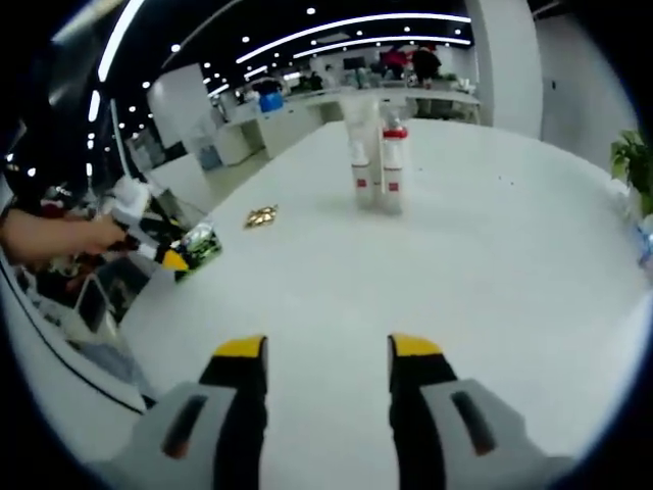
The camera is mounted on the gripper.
> From the camera, how far is the pouch at (198, 248) (centimetres)? Leave out the unit.
38.4
> Now find how far the pouch at (198, 248) is from point (218, 309). Give it in centimetres. Leave out the unit.
18.4
> how about point (421, 196), is it farther than 20 centimeters from the camera
yes
